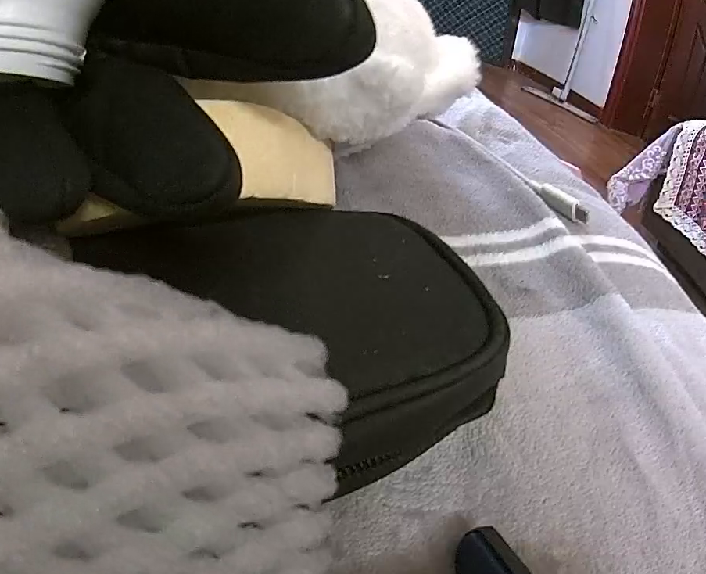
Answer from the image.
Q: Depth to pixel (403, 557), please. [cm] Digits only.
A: 8.3
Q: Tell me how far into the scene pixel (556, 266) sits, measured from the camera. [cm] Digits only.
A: 16.4
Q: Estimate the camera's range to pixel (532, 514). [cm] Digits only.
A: 9.6
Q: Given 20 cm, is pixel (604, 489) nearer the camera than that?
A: Yes.
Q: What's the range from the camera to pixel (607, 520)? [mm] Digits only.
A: 97
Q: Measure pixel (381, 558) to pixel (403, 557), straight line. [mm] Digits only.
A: 4
